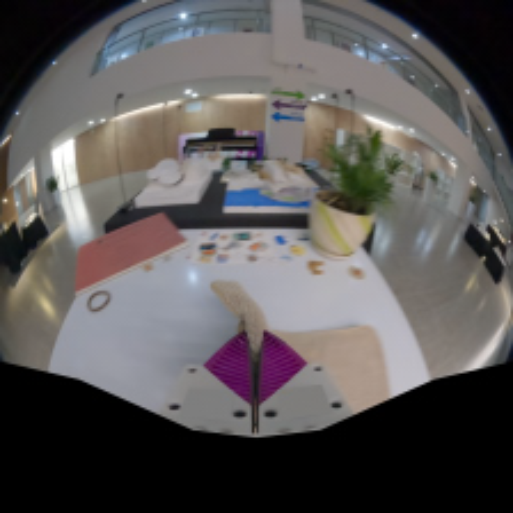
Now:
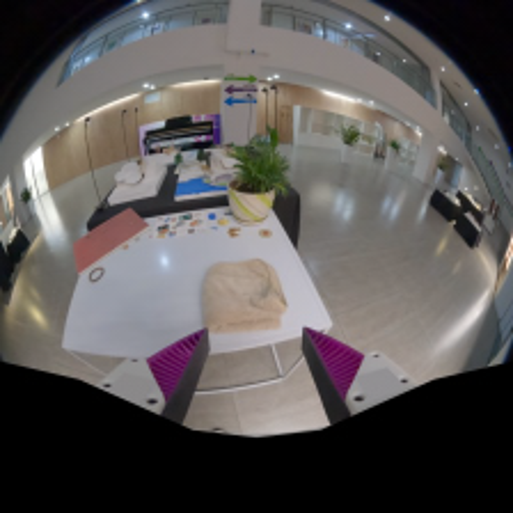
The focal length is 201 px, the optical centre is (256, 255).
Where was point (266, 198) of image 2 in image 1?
[367, 222]
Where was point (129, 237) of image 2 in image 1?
[156, 252]
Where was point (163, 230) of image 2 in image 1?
[208, 250]
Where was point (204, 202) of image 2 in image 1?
[266, 219]
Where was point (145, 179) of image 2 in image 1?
[185, 182]
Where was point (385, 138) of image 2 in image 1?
[424, 169]
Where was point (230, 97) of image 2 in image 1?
[277, 112]
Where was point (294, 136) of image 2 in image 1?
hidden
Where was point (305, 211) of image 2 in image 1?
hidden
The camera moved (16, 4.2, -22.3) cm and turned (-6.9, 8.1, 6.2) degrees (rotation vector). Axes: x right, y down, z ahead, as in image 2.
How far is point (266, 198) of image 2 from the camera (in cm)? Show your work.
Same point in image 1: (367, 222)
Lens distortion: too large to triangulate
Estimated depth ≈ 67.8 cm
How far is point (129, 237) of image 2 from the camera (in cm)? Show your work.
Same point in image 1: (156, 252)
Lens distortion: too large to triangulate
Estimated depth ≈ 67.3 cm
